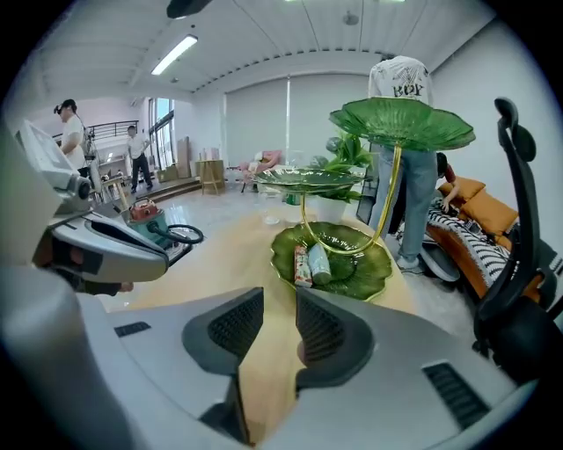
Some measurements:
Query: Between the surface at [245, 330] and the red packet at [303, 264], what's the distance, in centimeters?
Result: 16.7 centimeters.
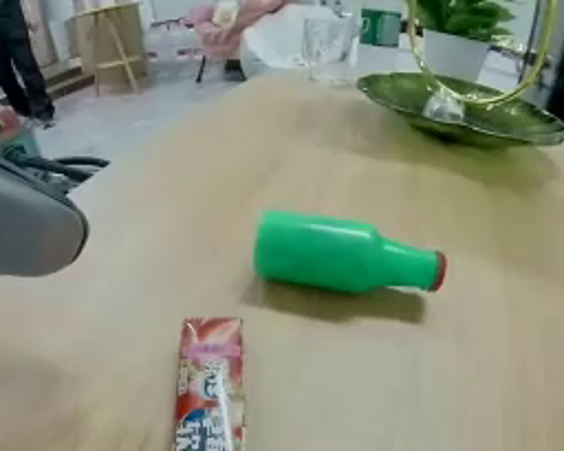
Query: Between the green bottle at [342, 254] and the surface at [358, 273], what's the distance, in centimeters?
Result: 1.2 centimeters.
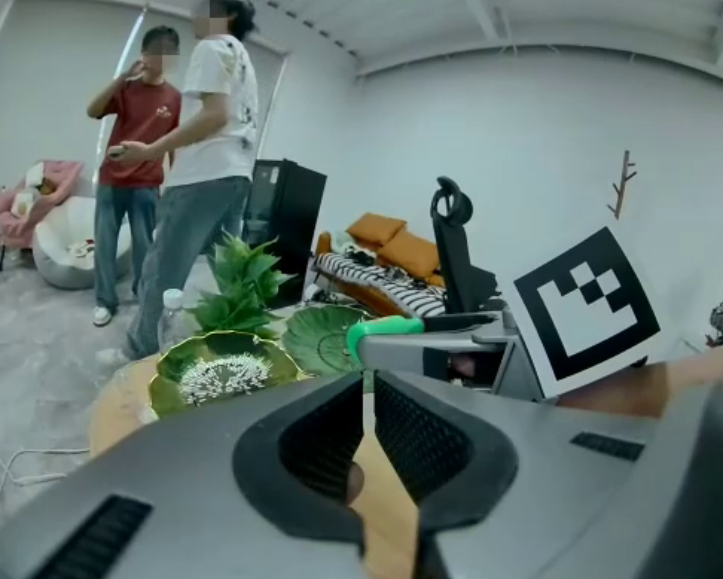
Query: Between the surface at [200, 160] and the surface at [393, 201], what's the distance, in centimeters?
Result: 197.0 centimeters.
